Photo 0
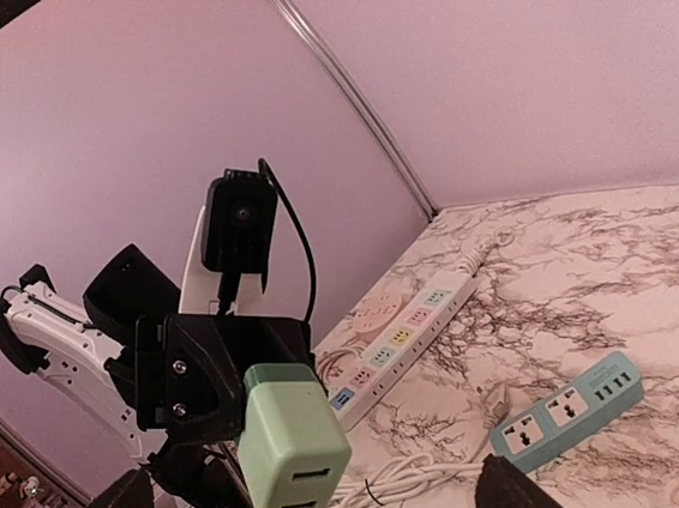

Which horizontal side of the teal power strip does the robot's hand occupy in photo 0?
left

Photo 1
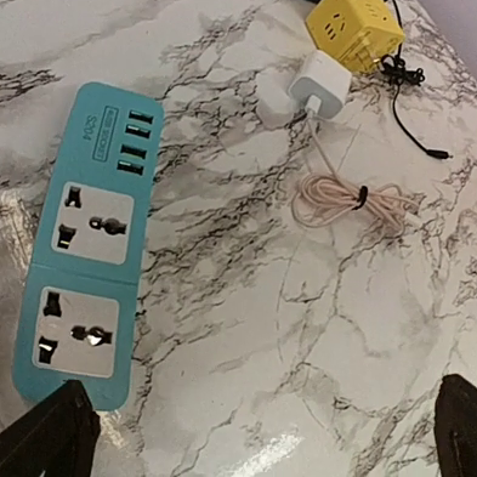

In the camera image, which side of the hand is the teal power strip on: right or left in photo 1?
left

